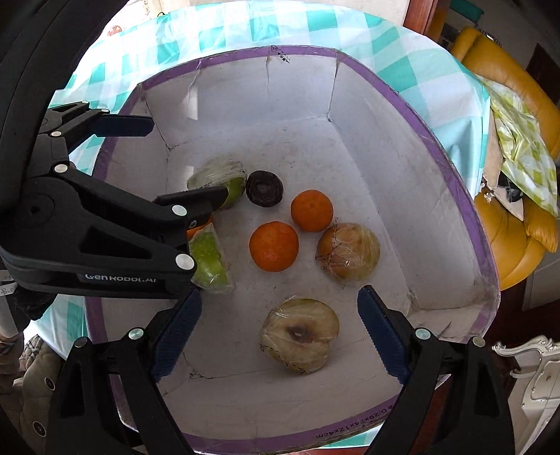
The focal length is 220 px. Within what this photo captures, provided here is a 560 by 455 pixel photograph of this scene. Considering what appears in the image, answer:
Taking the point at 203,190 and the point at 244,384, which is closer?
the point at 203,190

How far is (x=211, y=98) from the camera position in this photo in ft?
0.743

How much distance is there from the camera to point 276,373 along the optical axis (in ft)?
0.523

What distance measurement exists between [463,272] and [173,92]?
333 mm

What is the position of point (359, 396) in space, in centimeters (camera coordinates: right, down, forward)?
(4.7, 9.9, 9.3)

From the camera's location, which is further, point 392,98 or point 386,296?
point 386,296

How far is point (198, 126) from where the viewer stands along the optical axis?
0.254 m

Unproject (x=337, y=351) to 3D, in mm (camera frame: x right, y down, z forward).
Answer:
(53, 114, 173)

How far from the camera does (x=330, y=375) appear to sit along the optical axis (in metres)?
0.132

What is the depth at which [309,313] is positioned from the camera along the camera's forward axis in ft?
0.538

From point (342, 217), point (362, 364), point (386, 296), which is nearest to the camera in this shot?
point (362, 364)

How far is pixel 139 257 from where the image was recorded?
0.065m

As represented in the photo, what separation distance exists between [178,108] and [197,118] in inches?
1.23

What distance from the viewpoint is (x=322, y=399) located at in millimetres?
101

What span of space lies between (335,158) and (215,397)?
281mm

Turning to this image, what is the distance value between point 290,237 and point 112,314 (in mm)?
150

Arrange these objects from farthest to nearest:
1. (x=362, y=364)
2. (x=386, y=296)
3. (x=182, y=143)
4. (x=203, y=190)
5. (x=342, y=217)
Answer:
(x=182, y=143) → (x=342, y=217) → (x=386, y=296) → (x=362, y=364) → (x=203, y=190)

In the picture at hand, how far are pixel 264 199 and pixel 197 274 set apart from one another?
0.333 ft

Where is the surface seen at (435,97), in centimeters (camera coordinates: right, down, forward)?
(15.3, -13.0, 14.6)

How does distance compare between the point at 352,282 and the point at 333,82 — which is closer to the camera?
the point at 352,282

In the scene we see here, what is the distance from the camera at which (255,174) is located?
0.215 meters

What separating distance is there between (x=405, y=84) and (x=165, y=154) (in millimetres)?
306

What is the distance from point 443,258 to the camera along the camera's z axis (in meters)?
0.141
